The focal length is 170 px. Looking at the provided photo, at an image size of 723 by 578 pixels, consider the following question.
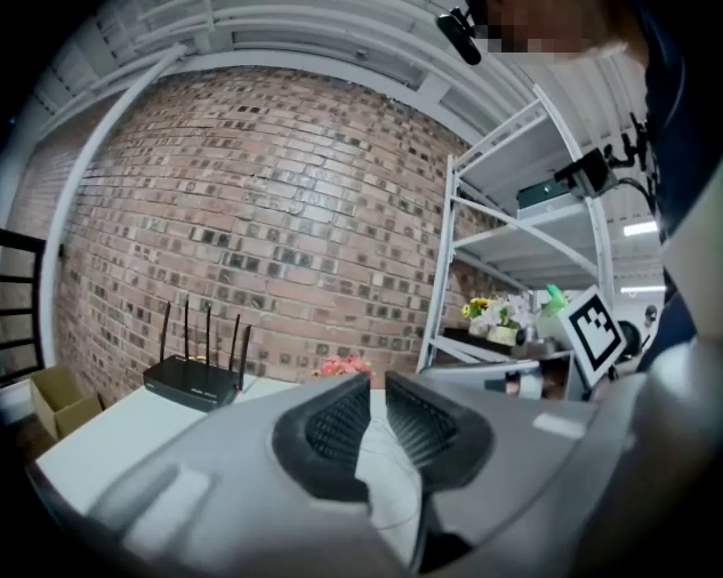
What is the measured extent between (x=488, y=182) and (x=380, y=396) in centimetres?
111.1

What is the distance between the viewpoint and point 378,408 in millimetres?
500

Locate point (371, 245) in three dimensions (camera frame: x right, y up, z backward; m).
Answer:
(0.039, 0.169, -0.643)

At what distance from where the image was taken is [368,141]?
643mm

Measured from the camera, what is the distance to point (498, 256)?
2.036 feet

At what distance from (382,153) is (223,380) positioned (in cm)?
103.2

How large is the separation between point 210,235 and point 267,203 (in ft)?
0.775

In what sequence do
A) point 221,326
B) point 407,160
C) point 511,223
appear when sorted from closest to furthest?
1. point 511,223
2. point 221,326
3. point 407,160

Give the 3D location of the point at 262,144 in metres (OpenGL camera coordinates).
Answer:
(-0.411, 0.590, -0.522)

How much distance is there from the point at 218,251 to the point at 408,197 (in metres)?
0.782

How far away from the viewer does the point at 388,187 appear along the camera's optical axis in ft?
2.185

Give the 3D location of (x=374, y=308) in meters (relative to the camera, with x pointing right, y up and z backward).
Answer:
(0.047, -0.076, -0.642)

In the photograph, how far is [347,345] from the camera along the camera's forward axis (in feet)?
2.009

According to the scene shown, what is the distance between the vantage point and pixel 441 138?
0.764 metres

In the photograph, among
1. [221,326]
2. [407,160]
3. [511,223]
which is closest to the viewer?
[511,223]

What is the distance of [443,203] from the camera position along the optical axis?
745 mm

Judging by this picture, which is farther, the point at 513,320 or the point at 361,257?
the point at 361,257

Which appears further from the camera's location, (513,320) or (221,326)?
(221,326)

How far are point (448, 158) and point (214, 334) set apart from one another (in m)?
1.314

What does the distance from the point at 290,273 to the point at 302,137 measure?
23.07 inches

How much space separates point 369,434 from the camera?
0.371m

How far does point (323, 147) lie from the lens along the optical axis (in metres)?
0.591

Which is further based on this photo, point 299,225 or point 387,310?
point 387,310
